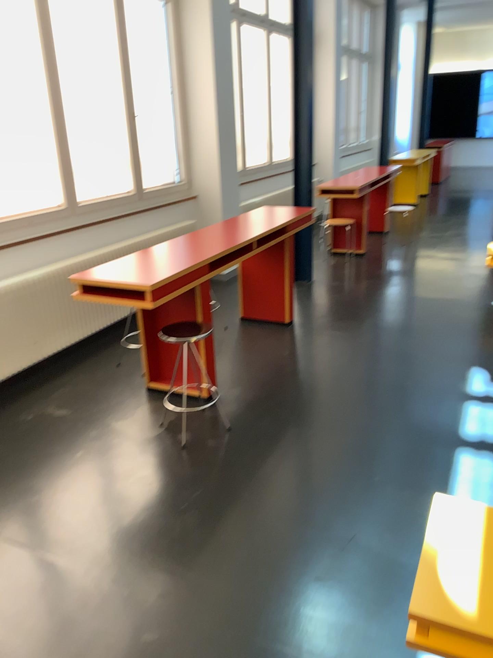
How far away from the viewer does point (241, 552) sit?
84.4 inches

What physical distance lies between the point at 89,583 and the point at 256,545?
0.65 metres

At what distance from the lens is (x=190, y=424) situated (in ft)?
10.1

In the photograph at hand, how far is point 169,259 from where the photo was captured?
9.94 ft

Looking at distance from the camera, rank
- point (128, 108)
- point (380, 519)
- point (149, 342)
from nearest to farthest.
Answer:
point (380, 519) < point (149, 342) < point (128, 108)

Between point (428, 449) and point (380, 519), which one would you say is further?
point (428, 449)

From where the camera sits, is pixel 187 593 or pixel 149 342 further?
pixel 149 342

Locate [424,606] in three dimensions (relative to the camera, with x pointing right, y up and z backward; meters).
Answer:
(0.45, -0.71, -1.37)

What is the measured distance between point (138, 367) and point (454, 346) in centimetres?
227

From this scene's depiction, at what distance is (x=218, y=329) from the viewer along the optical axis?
14.7 ft

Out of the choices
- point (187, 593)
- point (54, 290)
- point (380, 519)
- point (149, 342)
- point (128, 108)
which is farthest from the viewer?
point (128, 108)

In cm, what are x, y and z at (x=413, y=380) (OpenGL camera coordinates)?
(107, -37, -349)

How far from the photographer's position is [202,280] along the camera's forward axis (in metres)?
3.15

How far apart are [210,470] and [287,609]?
88 centimetres

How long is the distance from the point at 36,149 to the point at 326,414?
278 cm

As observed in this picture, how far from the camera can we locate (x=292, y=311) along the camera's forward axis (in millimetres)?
4781

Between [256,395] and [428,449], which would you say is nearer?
[428,449]

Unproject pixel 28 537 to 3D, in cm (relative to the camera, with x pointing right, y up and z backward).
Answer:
(-90, -89, -226)

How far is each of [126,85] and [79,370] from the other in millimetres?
2483

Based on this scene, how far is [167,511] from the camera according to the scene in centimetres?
239

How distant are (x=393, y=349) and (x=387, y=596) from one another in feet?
7.39

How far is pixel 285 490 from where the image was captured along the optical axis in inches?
98.1

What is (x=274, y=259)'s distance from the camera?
173 inches
